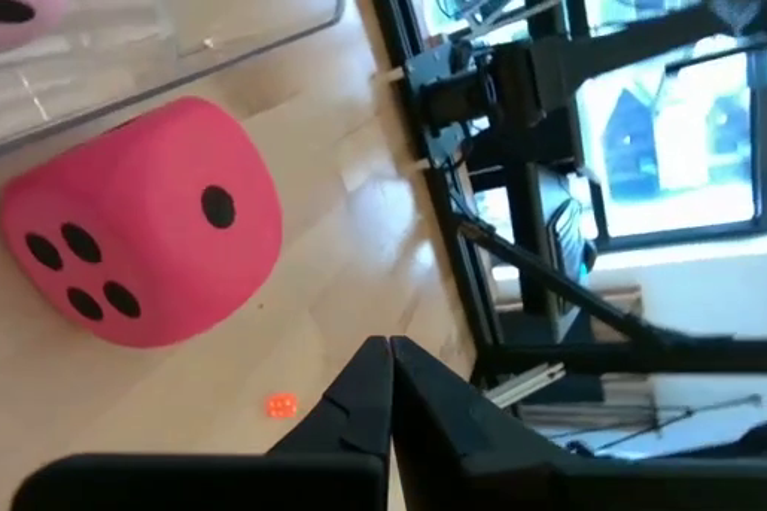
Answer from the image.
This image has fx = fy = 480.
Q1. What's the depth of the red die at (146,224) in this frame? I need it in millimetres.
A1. 173

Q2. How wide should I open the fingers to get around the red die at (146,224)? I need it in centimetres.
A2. 11.3

